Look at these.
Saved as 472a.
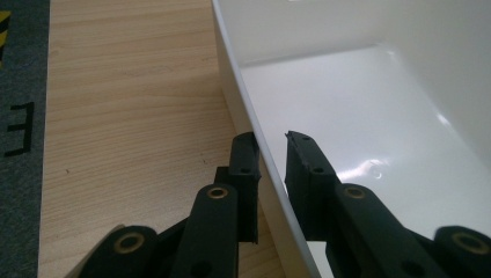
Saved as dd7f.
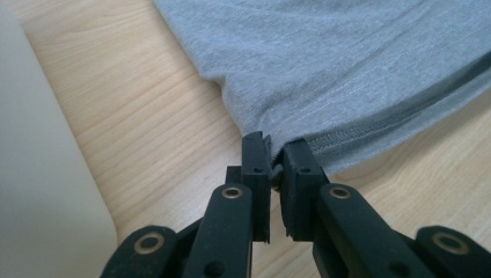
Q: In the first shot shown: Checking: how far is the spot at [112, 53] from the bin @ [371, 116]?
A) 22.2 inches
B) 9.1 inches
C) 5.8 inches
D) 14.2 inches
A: B) 9.1 inches
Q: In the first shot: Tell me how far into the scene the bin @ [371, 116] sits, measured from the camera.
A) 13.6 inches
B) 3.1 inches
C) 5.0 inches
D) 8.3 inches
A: D) 8.3 inches
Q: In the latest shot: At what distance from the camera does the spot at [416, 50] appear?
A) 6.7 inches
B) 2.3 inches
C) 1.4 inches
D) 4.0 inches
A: A) 6.7 inches
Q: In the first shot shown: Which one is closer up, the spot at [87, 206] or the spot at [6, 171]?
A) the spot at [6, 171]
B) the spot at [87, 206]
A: B) the spot at [87, 206]
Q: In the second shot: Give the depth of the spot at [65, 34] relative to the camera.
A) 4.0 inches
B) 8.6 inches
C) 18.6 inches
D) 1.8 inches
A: B) 8.6 inches
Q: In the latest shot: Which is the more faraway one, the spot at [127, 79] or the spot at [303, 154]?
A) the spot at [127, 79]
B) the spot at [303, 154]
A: A) the spot at [127, 79]
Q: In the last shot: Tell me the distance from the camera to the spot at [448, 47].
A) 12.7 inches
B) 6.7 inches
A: B) 6.7 inches
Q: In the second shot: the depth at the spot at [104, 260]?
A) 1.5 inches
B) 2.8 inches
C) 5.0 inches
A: C) 5.0 inches
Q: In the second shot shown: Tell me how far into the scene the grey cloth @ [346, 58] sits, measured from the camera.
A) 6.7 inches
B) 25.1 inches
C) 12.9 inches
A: A) 6.7 inches
